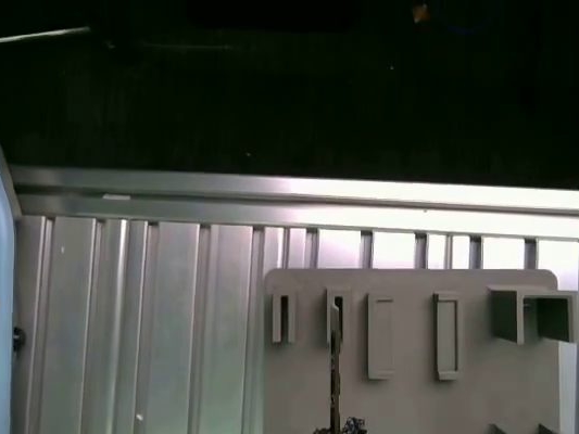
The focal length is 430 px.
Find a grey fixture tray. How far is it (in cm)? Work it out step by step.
Position in the image: (450, 362)
Endpoints: (265, 392), (558, 394)
Size in the image = √((558 − 265)² + (394 − 392)²) = 293 px
True size ≈ 20.5 cm
Depth = focal length × true size ÷ size in the image = 430 × 20.5 ÷ 293 = 30.1 cm
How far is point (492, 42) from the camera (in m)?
1.097
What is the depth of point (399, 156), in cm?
108.0
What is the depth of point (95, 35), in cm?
103.4
